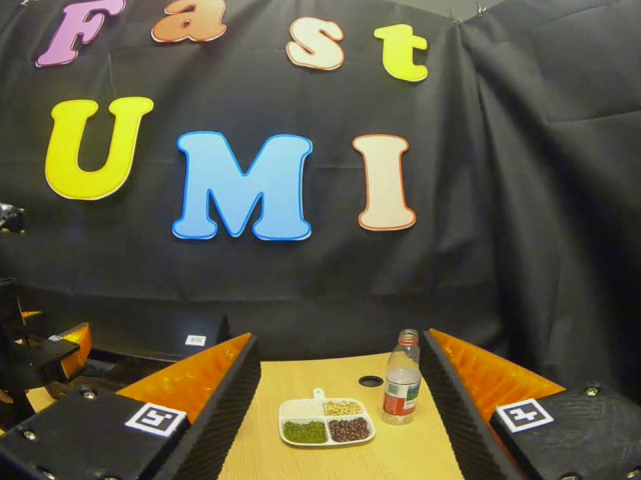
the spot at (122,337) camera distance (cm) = 42.0
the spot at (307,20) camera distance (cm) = 77.6
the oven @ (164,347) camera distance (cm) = 41.9
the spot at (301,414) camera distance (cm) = 49.5
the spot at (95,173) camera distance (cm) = 66.6
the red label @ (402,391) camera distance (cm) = 46.2
